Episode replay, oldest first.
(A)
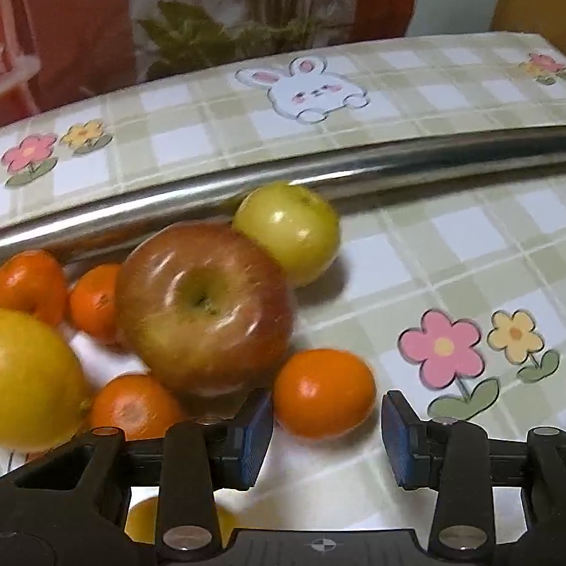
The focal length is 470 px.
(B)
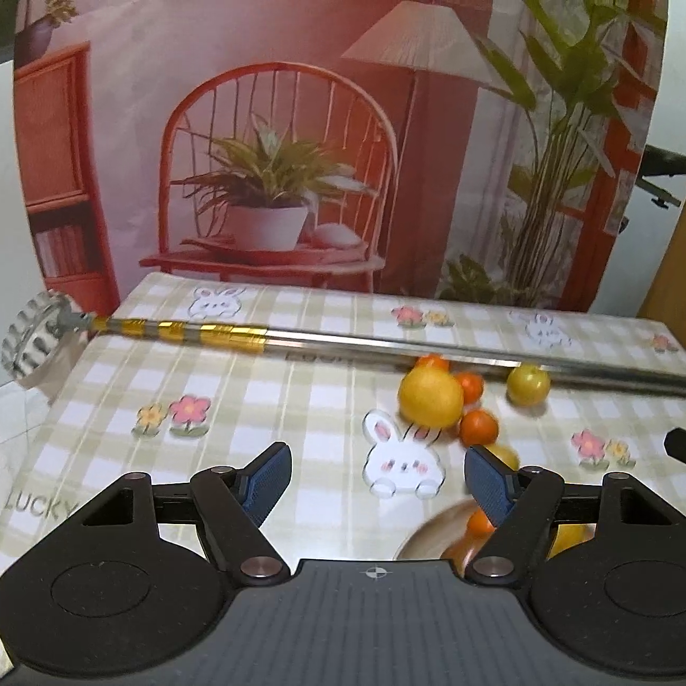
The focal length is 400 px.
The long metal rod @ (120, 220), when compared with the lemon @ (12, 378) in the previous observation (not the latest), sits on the right.
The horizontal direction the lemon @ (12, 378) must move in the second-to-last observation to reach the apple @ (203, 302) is right.
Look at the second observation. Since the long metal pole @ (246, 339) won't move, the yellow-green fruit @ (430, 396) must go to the left in the image to meet it.
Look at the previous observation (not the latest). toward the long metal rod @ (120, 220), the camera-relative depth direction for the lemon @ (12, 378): farther
